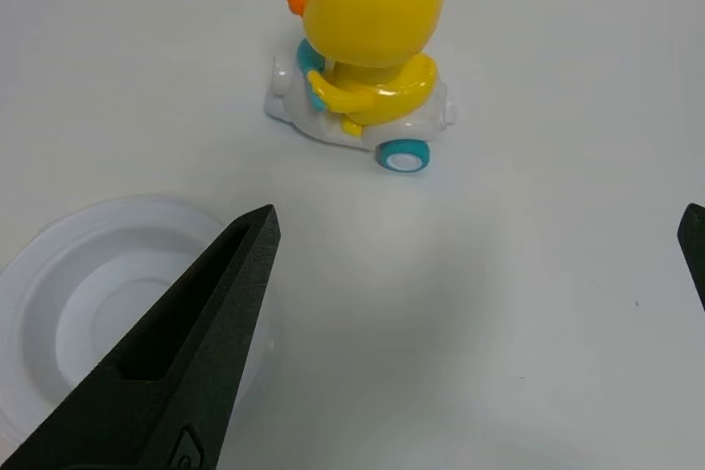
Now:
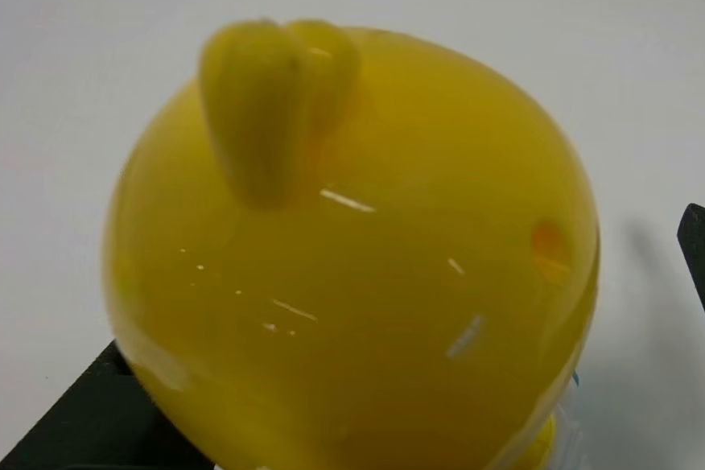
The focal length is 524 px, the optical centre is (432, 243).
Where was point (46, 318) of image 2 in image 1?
[124, 119]
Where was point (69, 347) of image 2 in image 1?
[150, 130]
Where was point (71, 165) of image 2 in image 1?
[82, 30]
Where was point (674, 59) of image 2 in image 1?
out of view
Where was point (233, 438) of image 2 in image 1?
[341, 51]
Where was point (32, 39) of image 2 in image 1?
out of view
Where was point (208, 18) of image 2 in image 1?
out of view
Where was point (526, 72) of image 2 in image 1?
out of view
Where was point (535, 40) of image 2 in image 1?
out of view
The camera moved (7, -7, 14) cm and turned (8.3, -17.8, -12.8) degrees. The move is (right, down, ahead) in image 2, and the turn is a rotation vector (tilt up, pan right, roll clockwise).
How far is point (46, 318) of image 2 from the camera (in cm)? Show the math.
Same point in image 1: (124, 119)
Lens distortion: small
Without the rotation = (124, 119) rotated by (-8.3, 17.8, 12.8) degrees = (340, 167)
Shift in x = 340 - 46 = 294 px
Pixels from centre = 340 - 432 = -92 px
Depth = (focal length * move right - pixels from centre * move ahead) / shift = (524 * 7 - (-92) * 14) / 294 = (3668 - (-1288)) / 294 = 4956 / 294 = 16.9 cm
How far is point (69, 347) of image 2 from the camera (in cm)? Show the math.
Same point in image 1: (150, 130)
Lens distortion: small
Without the rotation = (150, 130) rotated by (-8.3, 17.8, 12.8) degrees = (357, 179)
Shift in x = 357 - 69 = 288 px
Pixels from centre = 357 - 432 = -75 px
Depth = (focal length * move right - pixels from centre * move ahead) / shift = (524 * 7 - (-75) * 14) / 288 = (3668 - (-1050)) / 288 = 4718 / 288 = 16.4 cm
